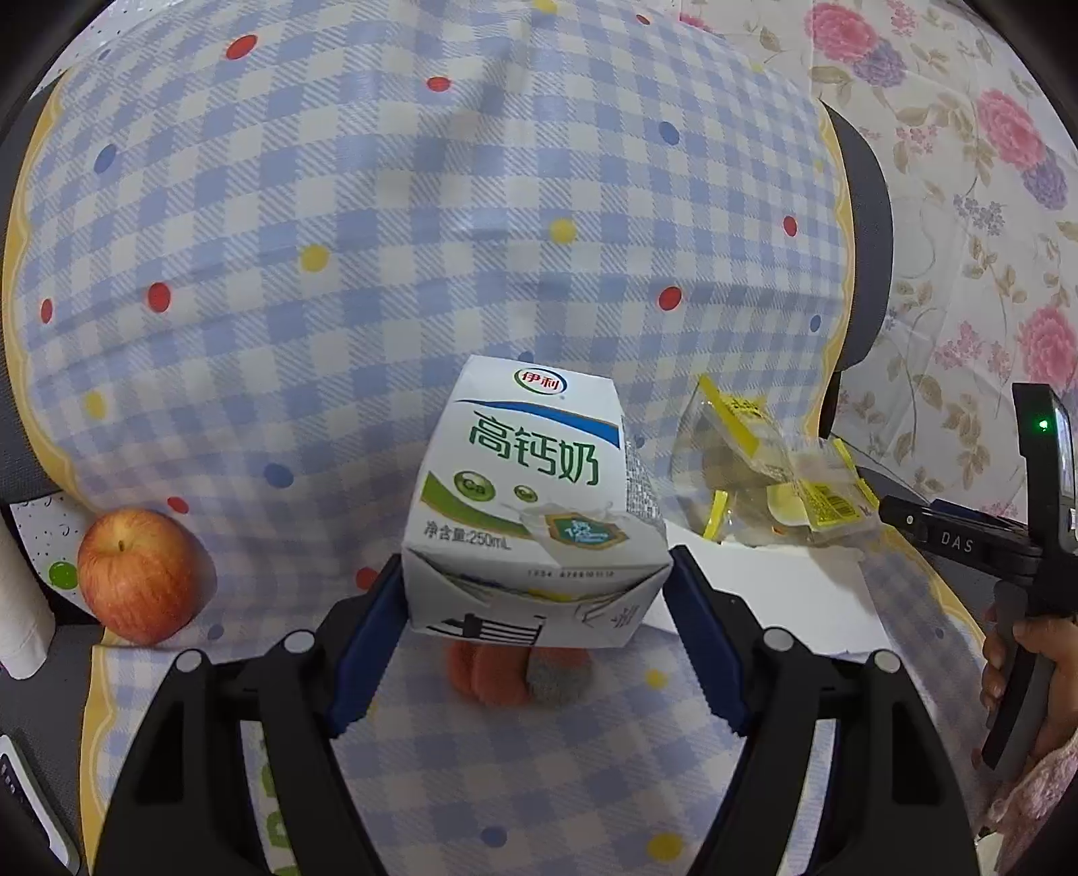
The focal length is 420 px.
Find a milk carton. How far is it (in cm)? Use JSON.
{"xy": [537, 534], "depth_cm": 9.7}
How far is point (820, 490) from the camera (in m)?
0.264
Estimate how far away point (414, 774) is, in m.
0.116
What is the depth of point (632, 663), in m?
0.165
